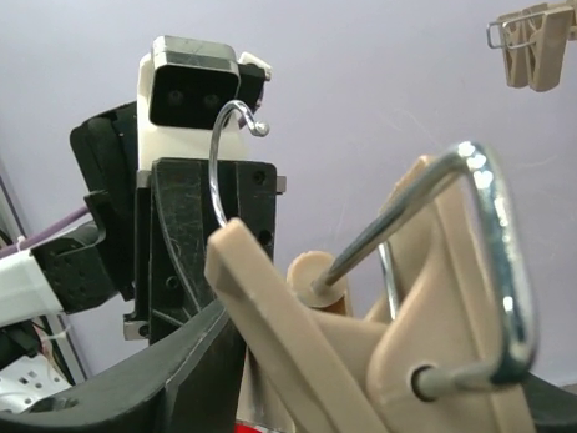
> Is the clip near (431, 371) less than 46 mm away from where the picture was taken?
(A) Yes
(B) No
(B)
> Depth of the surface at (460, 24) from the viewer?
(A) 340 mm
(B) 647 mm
(B)
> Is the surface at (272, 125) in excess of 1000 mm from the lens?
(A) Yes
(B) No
(B)
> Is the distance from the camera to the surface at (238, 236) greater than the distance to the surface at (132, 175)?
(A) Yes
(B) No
(B)
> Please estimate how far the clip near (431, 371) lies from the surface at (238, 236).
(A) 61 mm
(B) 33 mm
(B)
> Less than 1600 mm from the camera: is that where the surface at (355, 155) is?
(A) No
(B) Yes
(B)
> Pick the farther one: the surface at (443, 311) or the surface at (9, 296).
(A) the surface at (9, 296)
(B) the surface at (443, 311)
(A)
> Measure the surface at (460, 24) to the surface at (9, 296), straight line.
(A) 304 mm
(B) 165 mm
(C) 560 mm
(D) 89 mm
(C)
